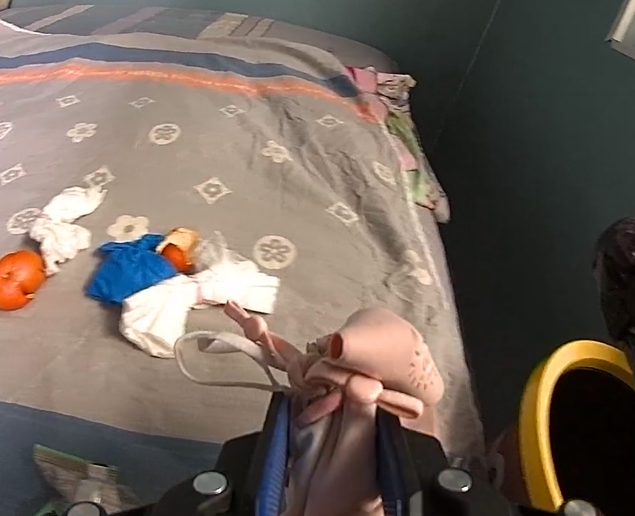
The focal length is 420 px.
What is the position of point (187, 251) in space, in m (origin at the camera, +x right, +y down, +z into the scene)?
(-0.125, -0.007, 0.389)

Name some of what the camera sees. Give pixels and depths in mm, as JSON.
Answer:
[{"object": "white tissue wad", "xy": [67, 226], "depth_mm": 377}, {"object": "green wrapper", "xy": [77, 485], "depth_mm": 184}, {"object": "bin", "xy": [611, 451], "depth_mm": 357}, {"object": "bed", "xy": [261, 165], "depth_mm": 540}, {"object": "orange", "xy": [16, 281], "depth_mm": 296}, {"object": "pink glove", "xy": [363, 383], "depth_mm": 105}]

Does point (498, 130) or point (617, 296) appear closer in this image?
point (617, 296)

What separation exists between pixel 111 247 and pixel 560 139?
3.169 feet

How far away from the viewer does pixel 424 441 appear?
0.090 m

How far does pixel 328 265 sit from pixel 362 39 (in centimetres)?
138.4

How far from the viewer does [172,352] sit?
31.2 cm

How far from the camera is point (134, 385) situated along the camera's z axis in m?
0.287

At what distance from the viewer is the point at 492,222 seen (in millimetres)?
1129

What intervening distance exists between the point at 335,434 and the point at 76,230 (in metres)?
0.381

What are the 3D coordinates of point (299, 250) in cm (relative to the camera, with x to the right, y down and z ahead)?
(-1.9, -0.8, 44.6)

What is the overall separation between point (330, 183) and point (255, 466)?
492mm

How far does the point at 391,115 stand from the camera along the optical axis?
32.04 inches

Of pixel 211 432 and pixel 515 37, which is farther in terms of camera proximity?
pixel 515 37

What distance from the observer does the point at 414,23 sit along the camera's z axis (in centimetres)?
142.6

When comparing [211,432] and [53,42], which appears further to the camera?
[53,42]

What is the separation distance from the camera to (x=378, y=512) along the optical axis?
99 mm

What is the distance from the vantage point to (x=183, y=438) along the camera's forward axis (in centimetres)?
26.4
